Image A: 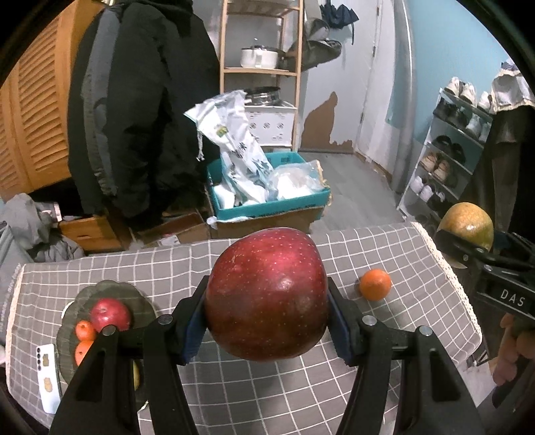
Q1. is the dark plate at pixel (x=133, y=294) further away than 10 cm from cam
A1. Yes

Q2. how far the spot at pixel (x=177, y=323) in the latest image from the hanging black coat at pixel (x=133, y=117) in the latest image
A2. 52.7 cm

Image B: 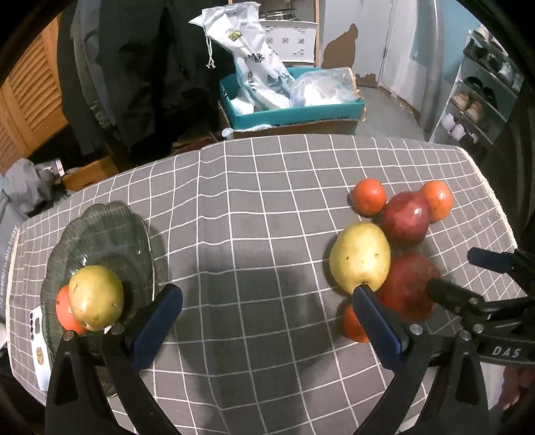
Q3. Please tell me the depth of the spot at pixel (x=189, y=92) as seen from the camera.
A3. 44.8 cm

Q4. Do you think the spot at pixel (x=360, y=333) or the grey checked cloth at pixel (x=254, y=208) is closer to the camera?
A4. The spot at pixel (x=360, y=333)

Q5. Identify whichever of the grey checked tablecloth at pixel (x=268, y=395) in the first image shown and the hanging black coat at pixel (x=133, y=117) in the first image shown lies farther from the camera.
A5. The hanging black coat

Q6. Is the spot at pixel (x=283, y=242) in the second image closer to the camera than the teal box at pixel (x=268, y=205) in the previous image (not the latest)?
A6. Yes

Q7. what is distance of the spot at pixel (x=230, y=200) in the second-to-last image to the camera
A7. 59.9 cm

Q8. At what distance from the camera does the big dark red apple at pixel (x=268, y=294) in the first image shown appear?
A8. 7.2 cm

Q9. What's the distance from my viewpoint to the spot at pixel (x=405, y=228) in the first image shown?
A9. 45.8 cm

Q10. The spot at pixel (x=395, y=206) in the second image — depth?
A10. 19.8 cm

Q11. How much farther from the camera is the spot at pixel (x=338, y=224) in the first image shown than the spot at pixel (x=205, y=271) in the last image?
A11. 86.3 cm

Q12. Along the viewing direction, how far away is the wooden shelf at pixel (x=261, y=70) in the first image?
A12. 59.2 cm

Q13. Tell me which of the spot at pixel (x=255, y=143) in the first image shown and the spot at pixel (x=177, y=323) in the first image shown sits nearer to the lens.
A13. The spot at pixel (x=177, y=323) in the first image shown

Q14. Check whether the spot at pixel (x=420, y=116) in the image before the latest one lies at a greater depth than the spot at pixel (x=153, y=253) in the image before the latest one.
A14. Yes

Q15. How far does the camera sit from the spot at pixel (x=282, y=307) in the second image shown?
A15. 18.4 cm

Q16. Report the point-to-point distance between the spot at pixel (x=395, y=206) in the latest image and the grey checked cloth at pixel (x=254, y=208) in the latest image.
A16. 16.4 cm

